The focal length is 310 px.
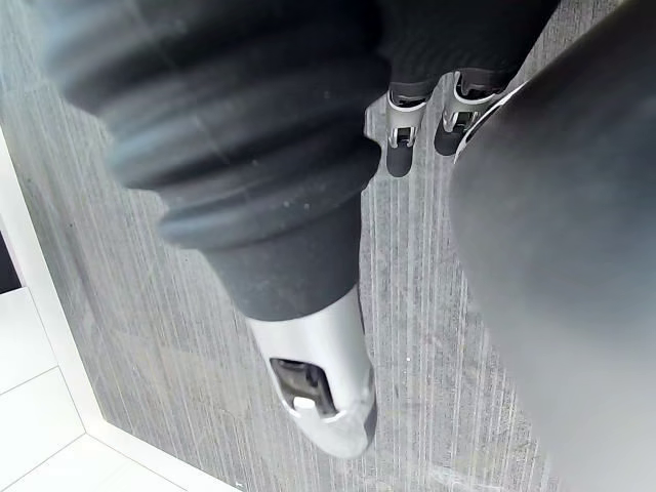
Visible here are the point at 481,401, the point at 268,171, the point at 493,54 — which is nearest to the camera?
the point at 268,171

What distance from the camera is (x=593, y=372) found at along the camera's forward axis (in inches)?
4.36

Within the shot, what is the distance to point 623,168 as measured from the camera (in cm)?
9.4

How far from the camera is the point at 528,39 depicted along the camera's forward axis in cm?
7.2

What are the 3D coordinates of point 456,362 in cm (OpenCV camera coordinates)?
(28.2, 21.6, 65.1)

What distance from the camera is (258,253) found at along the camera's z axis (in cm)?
6.5

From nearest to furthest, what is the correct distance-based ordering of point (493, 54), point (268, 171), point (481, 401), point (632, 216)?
point (268, 171) < point (493, 54) < point (632, 216) < point (481, 401)

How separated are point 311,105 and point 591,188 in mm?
107

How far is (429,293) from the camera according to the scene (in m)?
0.642

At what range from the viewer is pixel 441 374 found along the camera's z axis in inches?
26.53

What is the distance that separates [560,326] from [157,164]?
0.142 meters

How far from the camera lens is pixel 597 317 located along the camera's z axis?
0.107 m

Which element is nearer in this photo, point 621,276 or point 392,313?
point 621,276

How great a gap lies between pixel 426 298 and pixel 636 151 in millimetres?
584

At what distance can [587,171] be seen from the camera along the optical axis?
0.337 feet

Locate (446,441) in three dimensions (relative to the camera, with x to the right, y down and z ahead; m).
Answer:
(0.283, 0.414, 0.706)

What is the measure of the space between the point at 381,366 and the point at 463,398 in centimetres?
18.2

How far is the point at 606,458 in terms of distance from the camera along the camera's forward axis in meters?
0.113

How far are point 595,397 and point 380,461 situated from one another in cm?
84.8

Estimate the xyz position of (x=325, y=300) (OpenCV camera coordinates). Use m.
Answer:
(0.001, 0.010, 0.071)

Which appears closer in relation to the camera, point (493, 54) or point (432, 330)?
point (493, 54)

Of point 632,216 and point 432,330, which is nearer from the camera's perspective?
point 632,216
